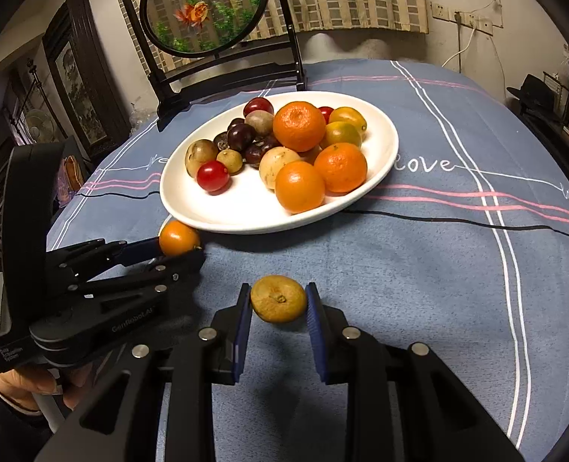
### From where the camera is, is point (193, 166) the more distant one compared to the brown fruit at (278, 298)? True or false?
True

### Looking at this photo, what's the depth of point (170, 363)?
6.1 cm, roughly.

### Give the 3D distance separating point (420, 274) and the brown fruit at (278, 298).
They're about 9.8 cm apart.

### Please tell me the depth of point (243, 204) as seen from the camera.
It's 20.7 cm away.

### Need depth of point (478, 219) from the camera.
Point (478, 219) sits about 13.9 cm away.

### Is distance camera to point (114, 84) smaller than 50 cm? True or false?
False

